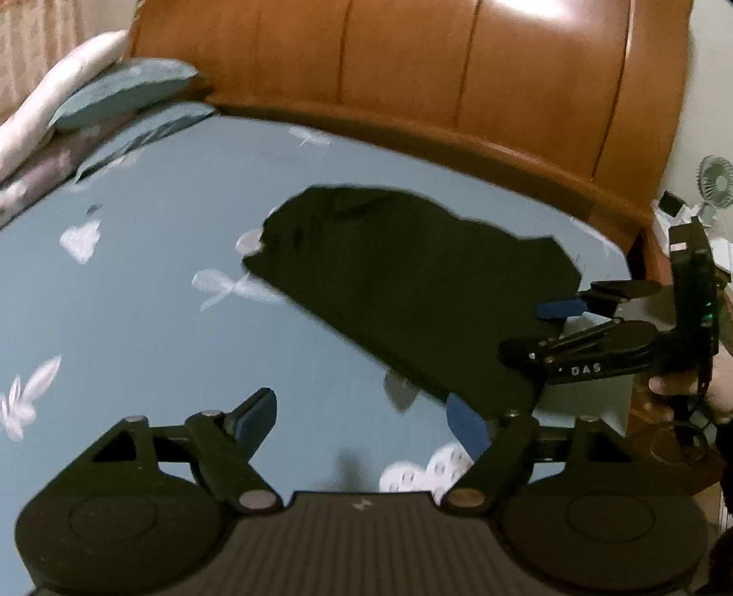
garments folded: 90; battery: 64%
Depth estimate for the wooden headboard seen at x=414, y=62, please. Answer in a sentence.
The wooden headboard seen at x=414, y=62 has a depth from the camera of 53.5 cm.
Is the blue bed sheet seen at x=152, y=323 at a shallower depth than the spot at x=662, y=315?
no
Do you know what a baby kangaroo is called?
A baby kangaroo is called a joey.
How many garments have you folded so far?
90 garments
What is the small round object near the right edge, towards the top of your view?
It looks like a small fan.
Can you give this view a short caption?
Robot grippers over dark fabric on a bed
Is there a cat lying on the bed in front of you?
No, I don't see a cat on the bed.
